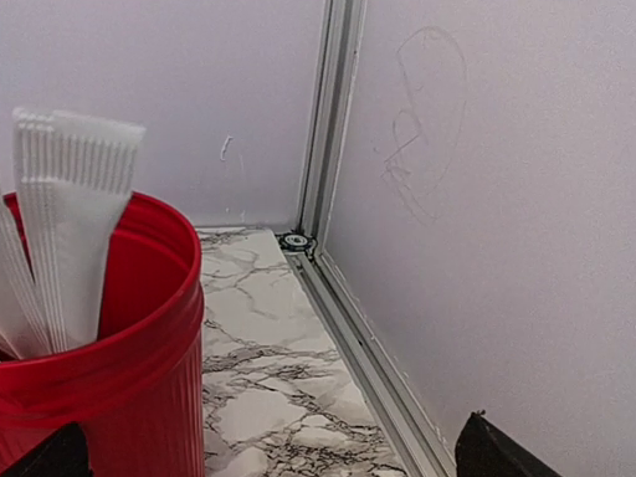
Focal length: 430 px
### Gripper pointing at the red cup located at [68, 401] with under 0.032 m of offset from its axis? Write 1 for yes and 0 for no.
0

